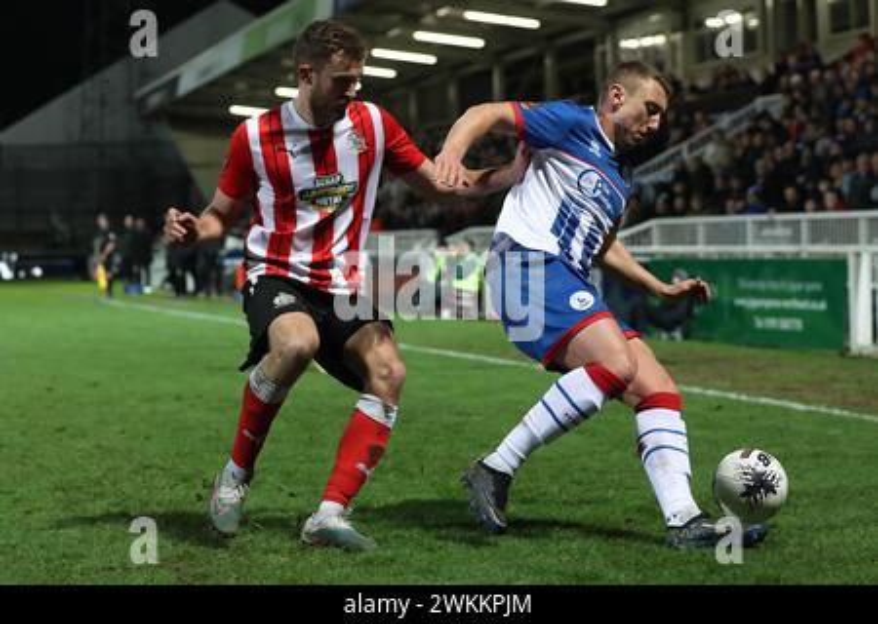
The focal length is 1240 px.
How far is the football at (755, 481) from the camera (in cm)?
481.2
